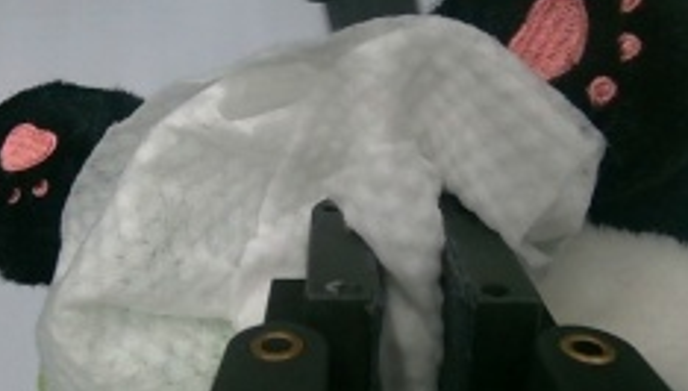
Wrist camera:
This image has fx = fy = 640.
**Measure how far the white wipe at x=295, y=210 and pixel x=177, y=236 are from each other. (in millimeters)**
17

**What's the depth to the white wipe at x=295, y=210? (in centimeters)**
9.4

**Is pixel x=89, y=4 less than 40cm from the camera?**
yes

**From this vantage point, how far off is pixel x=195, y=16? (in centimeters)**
26.0

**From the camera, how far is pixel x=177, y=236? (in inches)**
3.5

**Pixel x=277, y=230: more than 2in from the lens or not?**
yes

